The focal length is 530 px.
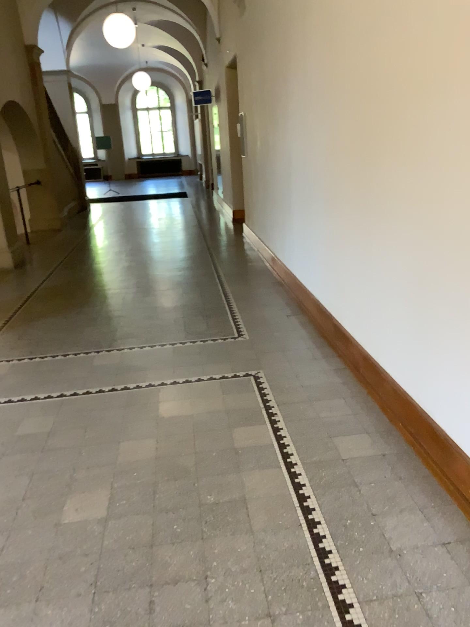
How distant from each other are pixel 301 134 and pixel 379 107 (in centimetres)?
170

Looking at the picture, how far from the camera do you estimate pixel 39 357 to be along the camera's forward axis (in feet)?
13.3

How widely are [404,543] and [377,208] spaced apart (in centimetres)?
171

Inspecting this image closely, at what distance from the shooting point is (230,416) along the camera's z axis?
9.92ft

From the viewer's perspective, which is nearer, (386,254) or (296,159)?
(386,254)

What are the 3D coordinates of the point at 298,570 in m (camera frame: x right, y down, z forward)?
(0.24, 0.96, 1.91)

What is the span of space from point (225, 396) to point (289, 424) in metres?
0.52

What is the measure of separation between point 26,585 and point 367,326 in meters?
2.24

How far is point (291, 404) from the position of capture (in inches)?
122

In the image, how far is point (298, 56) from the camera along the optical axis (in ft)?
13.8

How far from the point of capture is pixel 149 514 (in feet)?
7.39

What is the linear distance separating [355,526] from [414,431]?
27.7 inches

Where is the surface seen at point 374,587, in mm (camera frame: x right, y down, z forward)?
(487, 973, 1820)

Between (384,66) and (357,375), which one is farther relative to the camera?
(357,375)

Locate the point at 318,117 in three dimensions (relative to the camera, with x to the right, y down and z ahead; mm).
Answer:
(618, -1386, 3854)

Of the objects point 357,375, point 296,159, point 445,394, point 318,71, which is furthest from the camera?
point 296,159

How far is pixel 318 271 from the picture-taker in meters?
4.28

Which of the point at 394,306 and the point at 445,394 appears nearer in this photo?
the point at 445,394

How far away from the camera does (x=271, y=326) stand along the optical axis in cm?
441

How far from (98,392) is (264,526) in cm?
167

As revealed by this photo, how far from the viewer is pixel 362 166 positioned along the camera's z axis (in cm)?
307

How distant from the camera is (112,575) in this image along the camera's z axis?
1.95 meters

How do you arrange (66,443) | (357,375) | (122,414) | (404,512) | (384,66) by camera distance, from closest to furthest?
(404,512) < (384,66) < (66,443) < (122,414) < (357,375)
